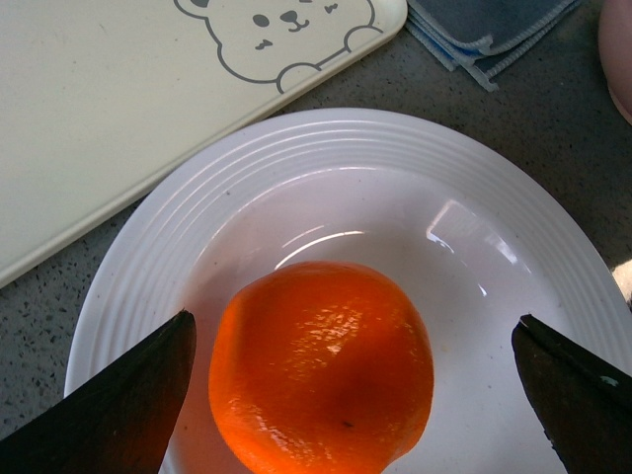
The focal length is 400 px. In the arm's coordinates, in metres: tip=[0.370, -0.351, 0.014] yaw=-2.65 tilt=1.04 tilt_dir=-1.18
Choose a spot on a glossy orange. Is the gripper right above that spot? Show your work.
Glossy orange: at (321, 370)
Going straight down, the gripper lands at: (343, 333)
Error right in the image ≈ -0.006 m
Error up in the image ≈ -0.011 m
Image right, in the arm's axes = (cos(yaw), sin(yaw)) = (cos(-2.65), sin(-2.65)) = (-0.882, -0.472)
Image up, in the arm's axes = (-sin(yaw), cos(yaw)) = (0.472, -0.882)
Move = error right · image right + error up · image up = -0.006 · (-0.882, -0.472) + (-0.011) · (0.472, -0.882) = (0.000, 0.013) m
Target = tip + move = (0.370, -0.351) + (0.000, 0.013) = (0.370, -0.338) m
Length of the move = √(0.000² + 0.013²) = 0.013 m
Lined up (within 0.02 m)? 0.013 < 0.02, so yes
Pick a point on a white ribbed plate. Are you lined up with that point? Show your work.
White ribbed plate: at (326, 148)
Going straight down, the gripper lands at: (343, 333)
Error right in the image ≈ 0.001 m
Error up in the image ≈ 0.087 m
Image right, in the arm's axes = (cos(yaw), sin(yaw)) = (cos(-2.65), sin(-2.65)) = (-0.882, -0.472)
Image up, in the arm's axes = (-sin(yaw), cos(yaw)) = (0.472, -0.882)
Move = error right · image right + error up · image up = 0.001 · (-0.882, -0.472) + 0.087 · (0.472, -0.882) = (0.040, -0.077) m
Target = tip + move = (0.370, -0.351) + (0.040, -0.077) = (0.410, -0.428) m
Length of the move = √(0.040² + (-0.077)²) = 0.087 m
Lined up (within 0.02 m)? 0.087 ≥ 0.02, so no
